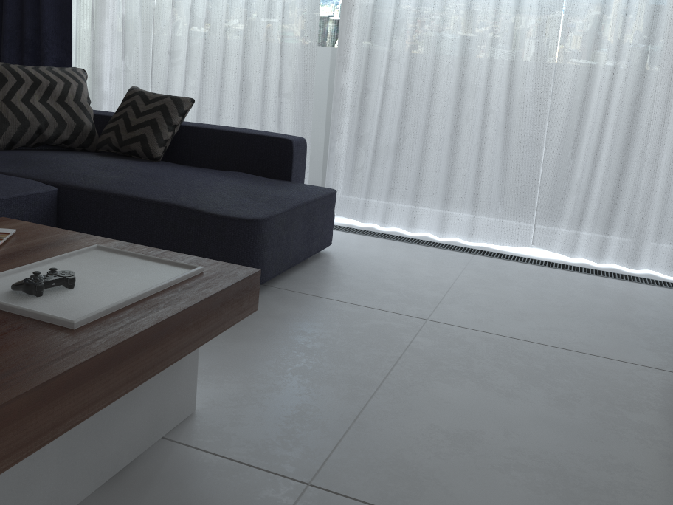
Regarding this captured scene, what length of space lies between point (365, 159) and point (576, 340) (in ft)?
5.60

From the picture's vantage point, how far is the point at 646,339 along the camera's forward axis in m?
2.32

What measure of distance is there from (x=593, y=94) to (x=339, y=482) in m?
2.46

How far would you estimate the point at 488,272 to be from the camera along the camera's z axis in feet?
9.77

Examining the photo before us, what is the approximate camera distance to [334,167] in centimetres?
366

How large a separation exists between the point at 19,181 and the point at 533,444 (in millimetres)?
2042

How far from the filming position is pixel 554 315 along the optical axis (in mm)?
2478

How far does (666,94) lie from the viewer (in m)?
2.99

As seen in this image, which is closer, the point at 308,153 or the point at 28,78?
the point at 28,78

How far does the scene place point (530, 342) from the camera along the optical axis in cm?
219

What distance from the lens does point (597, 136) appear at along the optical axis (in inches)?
123

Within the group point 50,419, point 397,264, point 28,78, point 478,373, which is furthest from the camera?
point 28,78

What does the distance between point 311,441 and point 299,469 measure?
11 cm

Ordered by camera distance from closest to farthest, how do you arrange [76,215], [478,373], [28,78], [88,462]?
1. [88,462]
2. [478,373]
3. [76,215]
4. [28,78]

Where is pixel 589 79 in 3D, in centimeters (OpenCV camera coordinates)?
(121, -82, 305)

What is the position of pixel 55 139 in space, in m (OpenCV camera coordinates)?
(-1.40, -0.56, 3.21)

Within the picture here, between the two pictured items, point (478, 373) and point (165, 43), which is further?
point (165, 43)

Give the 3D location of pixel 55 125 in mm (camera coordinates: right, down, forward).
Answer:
(-1400, -630, 3197)

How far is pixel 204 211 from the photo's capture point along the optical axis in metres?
2.34

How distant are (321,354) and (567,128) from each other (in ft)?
6.39

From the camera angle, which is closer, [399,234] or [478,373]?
[478,373]

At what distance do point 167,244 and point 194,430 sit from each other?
1059mm

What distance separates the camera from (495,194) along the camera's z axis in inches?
133
